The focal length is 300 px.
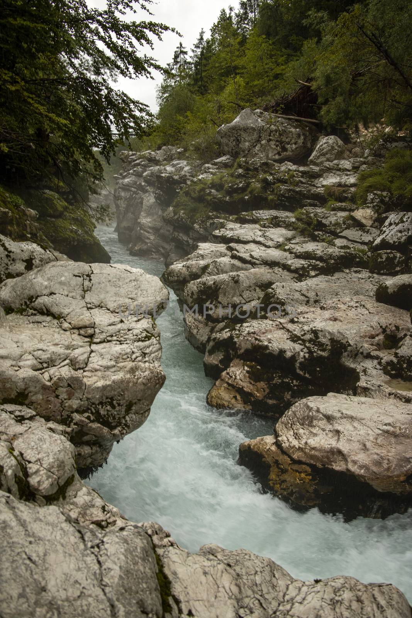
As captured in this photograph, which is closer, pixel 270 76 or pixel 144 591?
pixel 144 591

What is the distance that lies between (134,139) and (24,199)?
2822cm

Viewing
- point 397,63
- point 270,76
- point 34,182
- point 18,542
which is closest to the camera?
point 18,542

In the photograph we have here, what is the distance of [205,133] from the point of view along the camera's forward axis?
22297 mm

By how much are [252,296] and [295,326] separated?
2.37 metres

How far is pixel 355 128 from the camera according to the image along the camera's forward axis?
1764cm

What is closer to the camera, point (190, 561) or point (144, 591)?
point (144, 591)

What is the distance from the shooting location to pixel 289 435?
6.64 meters

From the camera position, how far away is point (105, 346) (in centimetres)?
568

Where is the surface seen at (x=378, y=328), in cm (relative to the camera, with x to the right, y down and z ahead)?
(493, 54, 865)

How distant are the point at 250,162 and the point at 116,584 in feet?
62.9

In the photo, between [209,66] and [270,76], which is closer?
[270,76]

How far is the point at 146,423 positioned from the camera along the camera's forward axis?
26.6ft

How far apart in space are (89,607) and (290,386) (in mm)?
7080

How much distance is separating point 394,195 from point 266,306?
742cm

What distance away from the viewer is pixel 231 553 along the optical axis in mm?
3686

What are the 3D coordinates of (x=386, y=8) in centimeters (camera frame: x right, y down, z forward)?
(594, -987, 998)

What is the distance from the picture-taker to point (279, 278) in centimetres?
1155

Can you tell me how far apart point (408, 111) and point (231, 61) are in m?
17.1

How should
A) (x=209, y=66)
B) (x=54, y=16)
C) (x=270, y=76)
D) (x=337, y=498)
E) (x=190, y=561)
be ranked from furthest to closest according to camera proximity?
1. (x=209, y=66)
2. (x=270, y=76)
3. (x=337, y=498)
4. (x=54, y=16)
5. (x=190, y=561)

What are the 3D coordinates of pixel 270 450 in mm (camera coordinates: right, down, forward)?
(1435, 3131, 6715)

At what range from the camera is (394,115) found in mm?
12414

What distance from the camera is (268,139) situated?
18.3 metres
